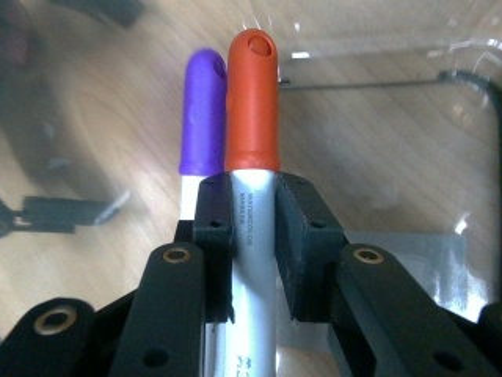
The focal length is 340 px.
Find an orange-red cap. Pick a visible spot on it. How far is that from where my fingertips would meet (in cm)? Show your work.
Where the fingertips would meet: pixel (246, 208), depth ≈ 11.2 cm
Orange-red cap: pixel (253, 153), depth ≈ 9.8 cm
Forward = object depth - fingertip depth = 9.8 - 11.2 = -1.4 cm
Right of the fingertips ≈ 0.1 cm
Down from the fingertips ≈ -1.7 cm
Distance = √(forward² + right² + down²) = √((-1.4)² + 0.1² + (-1.7)²) = 2.2 cm
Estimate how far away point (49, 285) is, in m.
0.19
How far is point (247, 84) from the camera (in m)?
0.10
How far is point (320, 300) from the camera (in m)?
0.08
